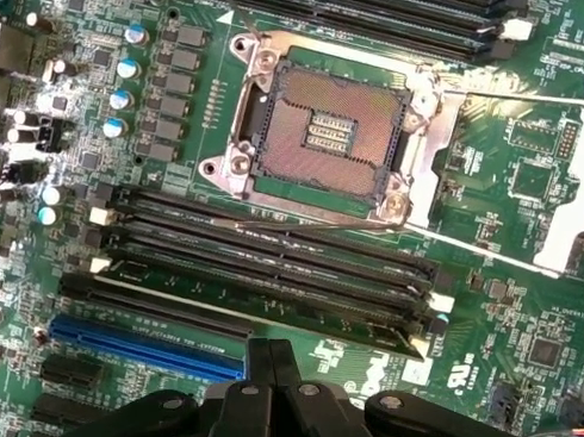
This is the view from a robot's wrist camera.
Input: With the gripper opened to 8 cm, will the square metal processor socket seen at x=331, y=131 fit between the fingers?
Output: yes
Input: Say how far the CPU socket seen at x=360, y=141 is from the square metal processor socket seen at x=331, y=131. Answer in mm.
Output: 13
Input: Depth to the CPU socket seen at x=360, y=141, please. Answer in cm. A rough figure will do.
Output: 21
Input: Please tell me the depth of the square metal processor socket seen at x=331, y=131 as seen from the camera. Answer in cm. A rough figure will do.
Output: 21
